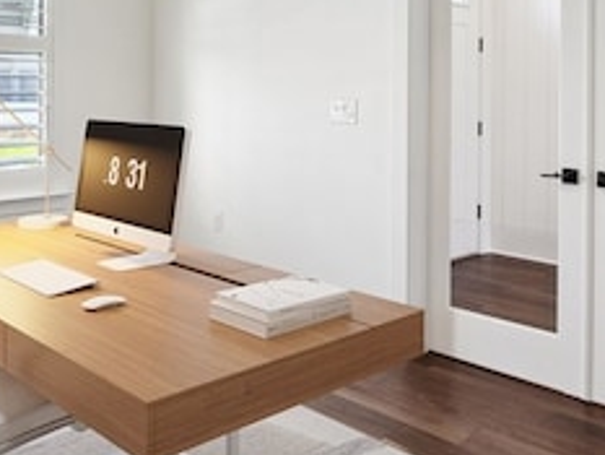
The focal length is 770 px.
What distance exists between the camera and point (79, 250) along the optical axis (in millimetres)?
2483

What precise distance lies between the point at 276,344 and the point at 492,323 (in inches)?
81.1

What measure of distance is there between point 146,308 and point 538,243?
2.02 metres

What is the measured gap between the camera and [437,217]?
3680 millimetres

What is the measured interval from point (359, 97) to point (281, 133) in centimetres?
61

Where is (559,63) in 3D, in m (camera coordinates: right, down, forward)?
(1.06, -0.69, 3.17)

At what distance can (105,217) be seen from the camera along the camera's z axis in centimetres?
251

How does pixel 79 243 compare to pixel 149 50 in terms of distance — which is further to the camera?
pixel 149 50

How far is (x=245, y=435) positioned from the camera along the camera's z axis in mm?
2936

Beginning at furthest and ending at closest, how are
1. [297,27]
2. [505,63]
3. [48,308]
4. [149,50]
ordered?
[149,50], [297,27], [505,63], [48,308]

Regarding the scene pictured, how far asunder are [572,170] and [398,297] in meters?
0.98

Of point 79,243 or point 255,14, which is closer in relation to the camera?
point 79,243

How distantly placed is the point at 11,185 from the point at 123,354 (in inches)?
124

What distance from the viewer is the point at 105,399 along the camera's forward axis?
1.49m

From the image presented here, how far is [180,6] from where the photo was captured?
4.67m

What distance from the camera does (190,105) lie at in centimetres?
473

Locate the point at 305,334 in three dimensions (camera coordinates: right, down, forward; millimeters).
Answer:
(2, 226, 1780)

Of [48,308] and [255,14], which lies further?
[255,14]

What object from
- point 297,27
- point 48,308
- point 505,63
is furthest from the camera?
point 297,27

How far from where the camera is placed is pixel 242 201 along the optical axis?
450cm

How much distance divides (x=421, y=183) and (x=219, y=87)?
1511 mm

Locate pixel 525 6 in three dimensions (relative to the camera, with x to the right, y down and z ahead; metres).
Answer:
(0.96, -0.96, 3.25)

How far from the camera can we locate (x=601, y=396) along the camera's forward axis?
128 inches
